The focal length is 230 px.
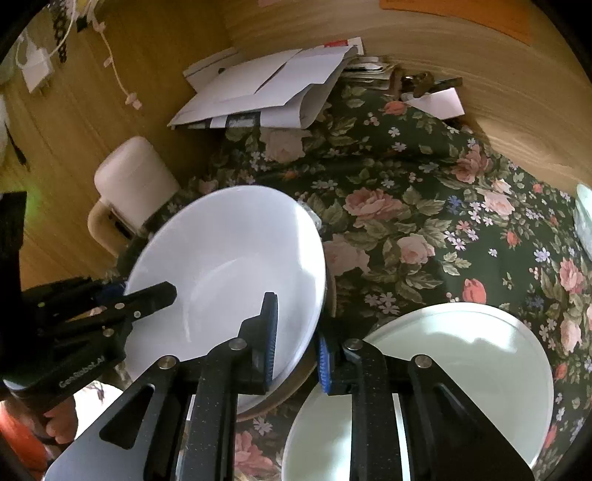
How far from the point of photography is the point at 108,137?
0.610 feet

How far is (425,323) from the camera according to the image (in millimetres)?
117

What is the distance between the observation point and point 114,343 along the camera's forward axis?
84 millimetres

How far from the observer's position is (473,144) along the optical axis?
180 mm

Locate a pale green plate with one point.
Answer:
(481, 363)

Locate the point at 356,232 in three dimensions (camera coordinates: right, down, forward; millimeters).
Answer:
(61, -12, 208)

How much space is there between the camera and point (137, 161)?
17.9cm

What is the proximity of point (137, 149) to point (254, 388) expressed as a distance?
23.3cm

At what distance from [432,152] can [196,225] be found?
24.1 cm

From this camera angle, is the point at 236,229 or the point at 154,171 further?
the point at 154,171

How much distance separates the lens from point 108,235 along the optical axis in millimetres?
195

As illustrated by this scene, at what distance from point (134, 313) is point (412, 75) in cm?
38.6

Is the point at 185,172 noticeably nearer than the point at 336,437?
No

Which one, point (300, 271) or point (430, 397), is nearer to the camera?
point (430, 397)

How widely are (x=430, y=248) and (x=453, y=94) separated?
0.173 m

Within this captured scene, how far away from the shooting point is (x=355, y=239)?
0.204m

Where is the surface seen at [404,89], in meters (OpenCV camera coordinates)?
(0.132, -0.182, 0.197)

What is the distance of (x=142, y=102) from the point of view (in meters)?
0.204
